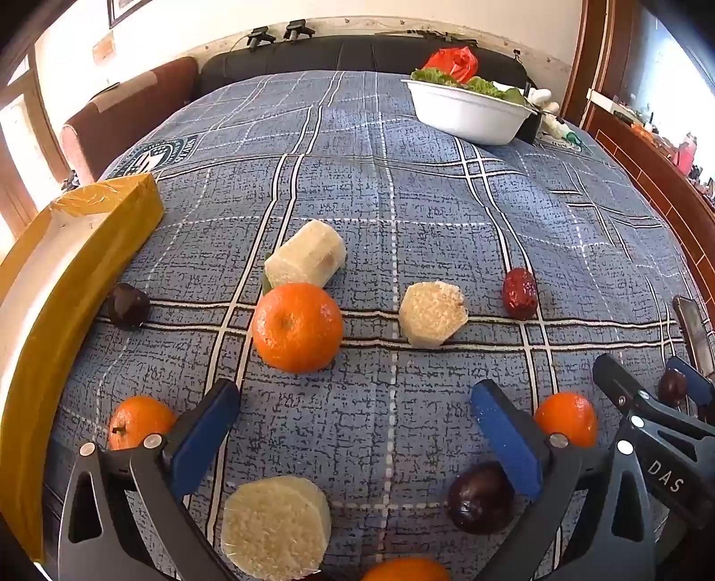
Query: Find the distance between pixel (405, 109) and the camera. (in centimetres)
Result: 29.5 centimetres
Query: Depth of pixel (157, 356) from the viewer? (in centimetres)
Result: 11.7 centimetres
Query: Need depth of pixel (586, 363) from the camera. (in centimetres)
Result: 11.3 centimetres
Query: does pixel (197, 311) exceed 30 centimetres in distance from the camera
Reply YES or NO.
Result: NO
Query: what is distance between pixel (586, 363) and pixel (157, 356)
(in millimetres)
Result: 239 millimetres
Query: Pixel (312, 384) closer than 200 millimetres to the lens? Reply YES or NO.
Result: YES
